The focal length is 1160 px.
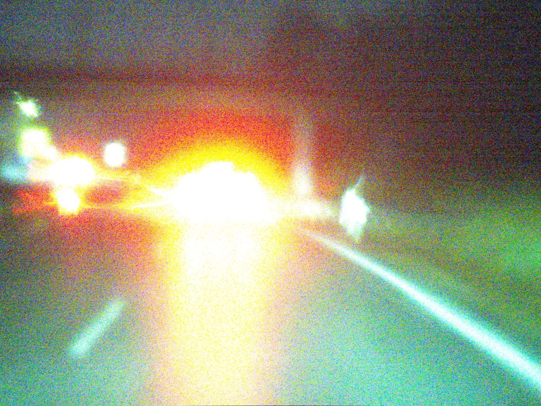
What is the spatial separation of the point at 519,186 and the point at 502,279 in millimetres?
14905

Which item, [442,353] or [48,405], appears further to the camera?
[442,353]

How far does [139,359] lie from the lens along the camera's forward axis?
9809 mm

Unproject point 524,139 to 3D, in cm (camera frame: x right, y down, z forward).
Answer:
(704, -173, 3203)

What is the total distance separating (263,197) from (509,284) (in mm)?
12793

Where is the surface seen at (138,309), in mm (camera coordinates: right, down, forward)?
(-1561, 1246, 13725)

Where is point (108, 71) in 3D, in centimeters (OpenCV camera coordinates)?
(-672, -540, 4801)

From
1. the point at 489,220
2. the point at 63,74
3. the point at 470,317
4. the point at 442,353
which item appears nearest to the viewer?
the point at 442,353

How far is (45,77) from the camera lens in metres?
47.0

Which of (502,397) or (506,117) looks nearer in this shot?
(502,397)

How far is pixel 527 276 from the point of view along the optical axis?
19.5 meters

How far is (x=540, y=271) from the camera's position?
1951cm

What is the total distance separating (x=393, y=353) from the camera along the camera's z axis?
33.5 ft

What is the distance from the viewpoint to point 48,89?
47.8m

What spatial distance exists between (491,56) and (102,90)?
20079 millimetres

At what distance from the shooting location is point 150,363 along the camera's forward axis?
9.89m

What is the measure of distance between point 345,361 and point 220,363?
108 centimetres

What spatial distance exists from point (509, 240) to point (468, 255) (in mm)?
952

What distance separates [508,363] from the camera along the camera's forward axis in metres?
10.00

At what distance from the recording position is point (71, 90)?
4862 centimetres

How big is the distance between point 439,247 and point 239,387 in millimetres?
18568

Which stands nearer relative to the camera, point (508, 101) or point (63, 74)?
point (508, 101)

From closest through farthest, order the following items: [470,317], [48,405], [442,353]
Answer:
[48,405] < [442,353] < [470,317]
